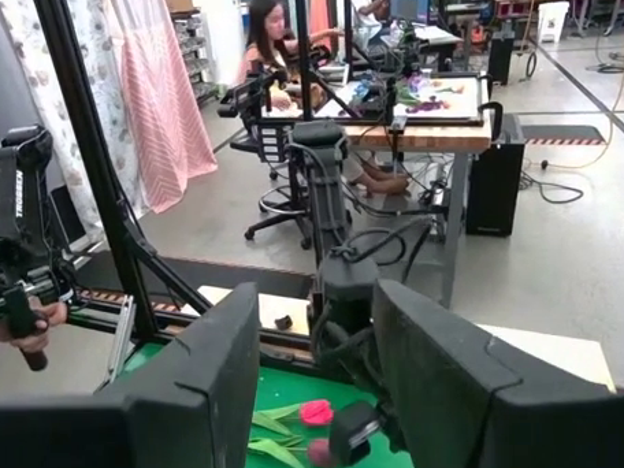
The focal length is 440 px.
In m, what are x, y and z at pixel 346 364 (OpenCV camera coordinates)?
(0.037, 0.143, 0.491)

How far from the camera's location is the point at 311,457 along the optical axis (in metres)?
0.610

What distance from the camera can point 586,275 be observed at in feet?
7.638

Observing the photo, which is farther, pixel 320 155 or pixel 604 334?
pixel 604 334

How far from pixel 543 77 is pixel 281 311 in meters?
5.790

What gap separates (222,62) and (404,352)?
582.2 centimetres

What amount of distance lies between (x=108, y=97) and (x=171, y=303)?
246.9 centimetres

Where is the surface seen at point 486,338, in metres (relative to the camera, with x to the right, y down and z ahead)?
(0.030, 0.018, 0.079)

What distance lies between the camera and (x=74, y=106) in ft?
1.999

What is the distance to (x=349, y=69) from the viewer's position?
2.843 meters

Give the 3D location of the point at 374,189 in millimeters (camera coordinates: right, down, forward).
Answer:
(362, -265, 2678)

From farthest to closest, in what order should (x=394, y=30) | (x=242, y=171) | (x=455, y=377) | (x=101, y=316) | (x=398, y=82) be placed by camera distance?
(x=242, y=171)
(x=394, y=30)
(x=398, y=82)
(x=101, y=316)
(x=455, y=377)

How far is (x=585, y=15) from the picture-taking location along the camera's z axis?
19.311 feet

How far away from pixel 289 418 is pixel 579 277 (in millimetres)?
2129

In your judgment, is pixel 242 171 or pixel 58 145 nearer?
pixel 58 145

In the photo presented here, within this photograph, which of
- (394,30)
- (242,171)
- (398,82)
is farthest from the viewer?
(242,171)

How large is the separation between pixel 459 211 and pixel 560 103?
3504 millimetres

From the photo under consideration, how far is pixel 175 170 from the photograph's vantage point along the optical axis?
11.096ft

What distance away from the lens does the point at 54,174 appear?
2618 mm

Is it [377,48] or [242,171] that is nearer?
[377,48]

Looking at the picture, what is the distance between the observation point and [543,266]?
2411mm

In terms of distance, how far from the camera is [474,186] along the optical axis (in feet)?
8.320

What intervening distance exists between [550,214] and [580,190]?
1.362 ft
